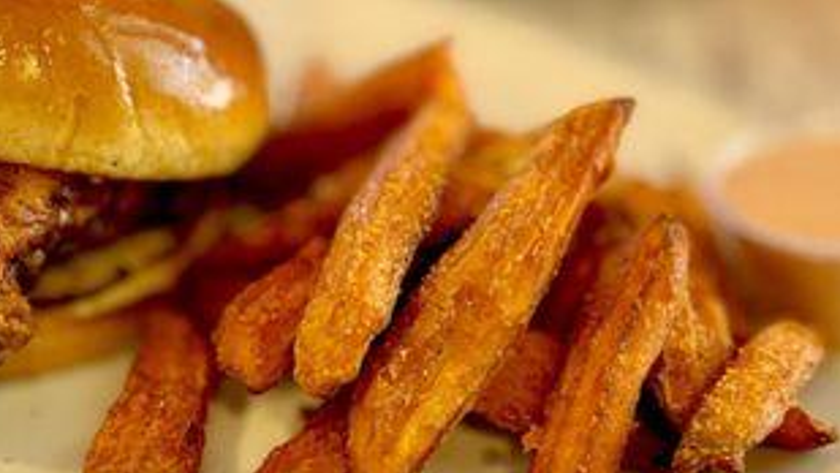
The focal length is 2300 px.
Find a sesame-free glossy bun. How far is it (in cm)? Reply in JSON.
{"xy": [9, 28], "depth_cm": 47.3}
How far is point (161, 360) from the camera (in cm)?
48.3
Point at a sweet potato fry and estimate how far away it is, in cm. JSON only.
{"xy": [474, 313], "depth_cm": 44.9}
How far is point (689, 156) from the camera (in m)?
0.591
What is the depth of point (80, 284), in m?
0.504
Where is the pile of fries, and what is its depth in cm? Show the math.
Position in the image: (449, 322)
Edge pixels: (145, 333), (803, 327)
Size in pixels = √((803 − 145)² + (333 − 327)²) = 658 px
Real size ≈ 13.2 cm
Depth = focal length × real size ÷ size in pixels = 2300 × 13.2 ÷ 658 = 46.1 cm
